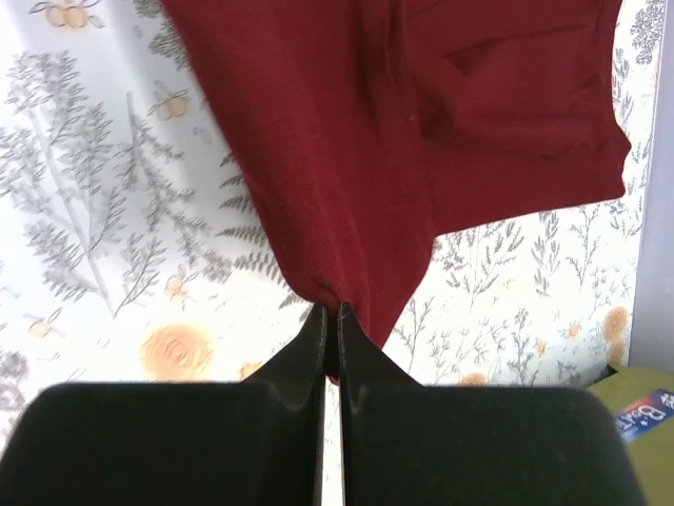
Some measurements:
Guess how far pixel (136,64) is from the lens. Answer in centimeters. 22 centimeters
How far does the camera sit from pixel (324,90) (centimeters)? 25 centimeters
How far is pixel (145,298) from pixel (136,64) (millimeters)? 134 millimeters
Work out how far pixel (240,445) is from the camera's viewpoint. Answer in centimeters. 3 centimeters
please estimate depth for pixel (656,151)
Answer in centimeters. 41 centimeters
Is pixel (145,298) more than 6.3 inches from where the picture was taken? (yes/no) Yes
